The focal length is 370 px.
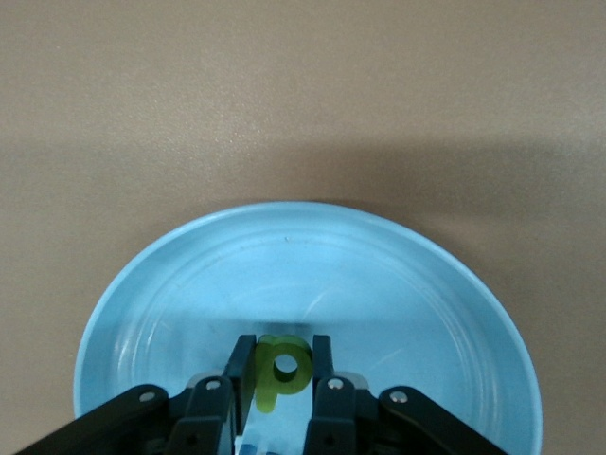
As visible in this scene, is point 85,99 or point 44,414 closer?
point 85,99

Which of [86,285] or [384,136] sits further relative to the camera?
[86,285]

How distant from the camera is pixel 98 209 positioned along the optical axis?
0.173 meters

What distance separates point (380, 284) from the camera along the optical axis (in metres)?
0.162

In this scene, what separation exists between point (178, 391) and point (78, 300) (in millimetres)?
68

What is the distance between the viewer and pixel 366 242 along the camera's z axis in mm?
153

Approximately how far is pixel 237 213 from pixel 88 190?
8.4 centimetres

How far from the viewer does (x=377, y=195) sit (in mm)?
160

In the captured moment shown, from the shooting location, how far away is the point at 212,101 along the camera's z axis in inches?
6.25

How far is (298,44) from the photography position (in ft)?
0.496

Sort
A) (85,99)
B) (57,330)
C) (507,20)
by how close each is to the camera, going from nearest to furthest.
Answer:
(507,20), (85,99), (57,330)

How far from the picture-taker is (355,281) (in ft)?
0.536

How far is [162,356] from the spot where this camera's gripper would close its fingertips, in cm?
6.1

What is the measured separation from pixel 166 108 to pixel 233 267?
0.076m

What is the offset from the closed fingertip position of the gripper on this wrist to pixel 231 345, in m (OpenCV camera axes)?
(-0.025, -0.008, 0.011)

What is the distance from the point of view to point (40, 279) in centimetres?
18.3

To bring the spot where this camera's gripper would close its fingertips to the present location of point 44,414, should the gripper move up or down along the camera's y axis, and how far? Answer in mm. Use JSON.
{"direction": "down", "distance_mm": 38}

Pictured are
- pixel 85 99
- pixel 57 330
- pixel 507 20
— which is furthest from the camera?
pixel 57 330

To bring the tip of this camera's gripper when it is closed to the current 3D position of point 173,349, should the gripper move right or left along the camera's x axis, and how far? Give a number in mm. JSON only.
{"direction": "left", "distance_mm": 54}

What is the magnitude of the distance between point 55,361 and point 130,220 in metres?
0.091

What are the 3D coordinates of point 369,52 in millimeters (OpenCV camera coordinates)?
(26, -73, 150)

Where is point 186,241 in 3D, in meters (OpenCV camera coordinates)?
(-0.049, 0.004, 0.150)

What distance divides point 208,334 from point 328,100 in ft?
0.395

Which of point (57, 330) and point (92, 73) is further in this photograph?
point (57, 330)

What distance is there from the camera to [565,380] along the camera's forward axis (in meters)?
0.169

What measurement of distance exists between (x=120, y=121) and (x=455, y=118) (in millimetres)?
146

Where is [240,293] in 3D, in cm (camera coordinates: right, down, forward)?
(-3.1, 2.9, 17.0)
